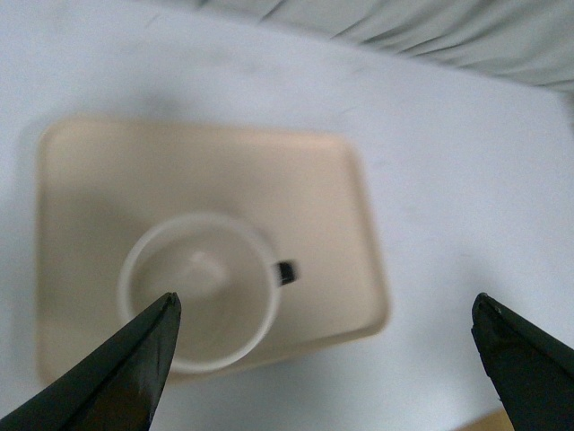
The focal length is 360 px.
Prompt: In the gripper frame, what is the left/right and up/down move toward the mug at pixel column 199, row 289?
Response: left by 81 millimetres and down by 127 millimetres

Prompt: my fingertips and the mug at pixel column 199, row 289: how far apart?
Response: 212 millimetres

